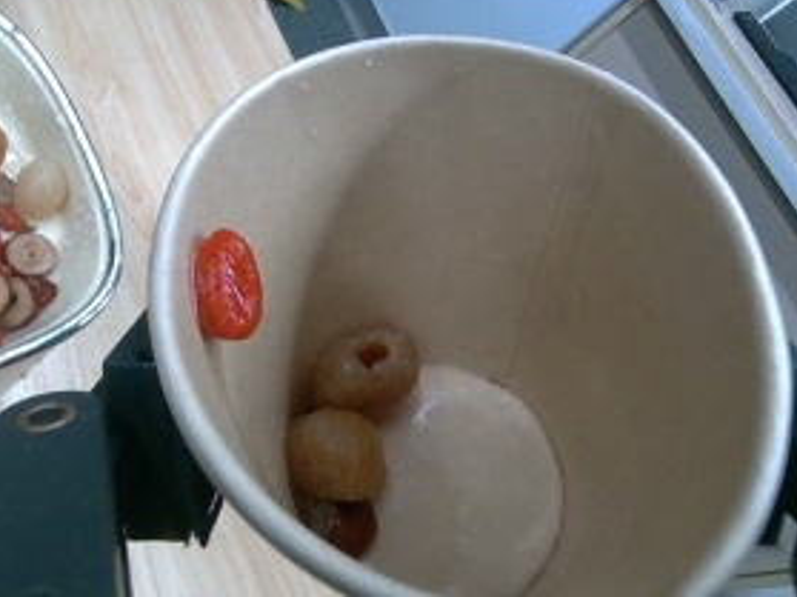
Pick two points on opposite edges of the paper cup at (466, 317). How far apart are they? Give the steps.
Actual size ≈ 7.1 cm
Endpoints: (149, 317), (778, 317)
Apparent size = 778 − 149 = 629 px
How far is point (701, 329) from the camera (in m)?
0.081
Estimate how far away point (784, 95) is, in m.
1.275
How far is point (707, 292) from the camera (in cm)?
8.0
